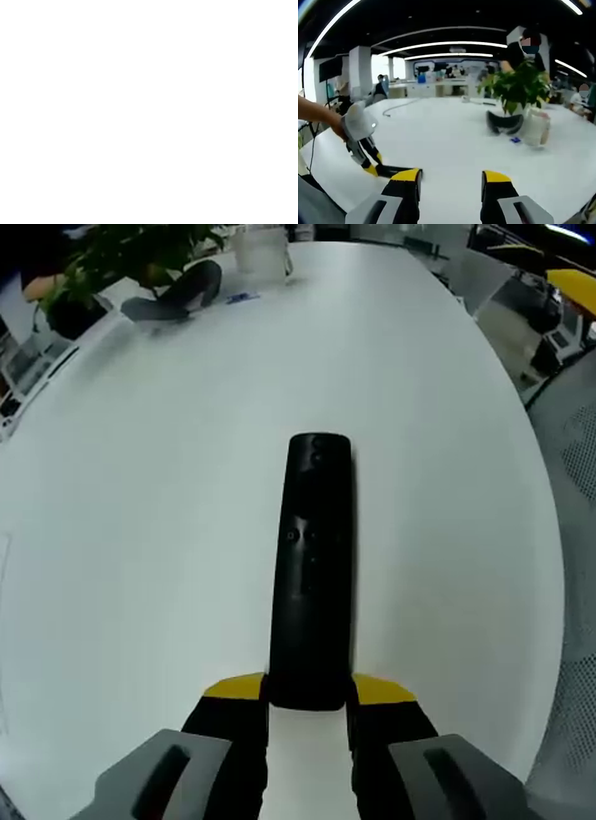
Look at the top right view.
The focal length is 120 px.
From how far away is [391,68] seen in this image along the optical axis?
15.120ft

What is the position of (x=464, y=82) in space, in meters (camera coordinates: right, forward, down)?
(0.429, 2.733, -0.713)

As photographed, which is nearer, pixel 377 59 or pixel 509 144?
pixel 509 144

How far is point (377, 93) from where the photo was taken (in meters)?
2.475

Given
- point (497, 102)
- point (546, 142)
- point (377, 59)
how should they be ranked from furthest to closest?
point (377, 59), point (497, 102), point (546, 142)

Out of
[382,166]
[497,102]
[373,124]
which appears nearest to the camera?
[373,124]

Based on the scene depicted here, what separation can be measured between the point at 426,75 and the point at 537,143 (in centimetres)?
330.3

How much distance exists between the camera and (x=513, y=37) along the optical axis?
2.199 m

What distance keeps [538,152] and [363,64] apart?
181.46 inches

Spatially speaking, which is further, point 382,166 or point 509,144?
point 509,144

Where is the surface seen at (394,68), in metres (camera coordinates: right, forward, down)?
(-2.394, 4.669, -1.976)

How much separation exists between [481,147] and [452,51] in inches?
191.56

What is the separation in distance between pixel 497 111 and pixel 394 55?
5436 mm

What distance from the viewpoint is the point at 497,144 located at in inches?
15.85

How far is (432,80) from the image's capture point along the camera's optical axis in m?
3.213

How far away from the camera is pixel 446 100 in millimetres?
1090

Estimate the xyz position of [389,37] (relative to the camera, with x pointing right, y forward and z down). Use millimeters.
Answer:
(-2038, 3077, -2634)

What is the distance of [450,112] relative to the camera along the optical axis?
0.760 m

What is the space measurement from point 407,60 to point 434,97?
3262 millimetres

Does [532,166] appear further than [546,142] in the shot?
No

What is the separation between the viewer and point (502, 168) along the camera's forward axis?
28.4 centimetres

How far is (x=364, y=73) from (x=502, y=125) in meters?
4.354

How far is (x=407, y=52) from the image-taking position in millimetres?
4695
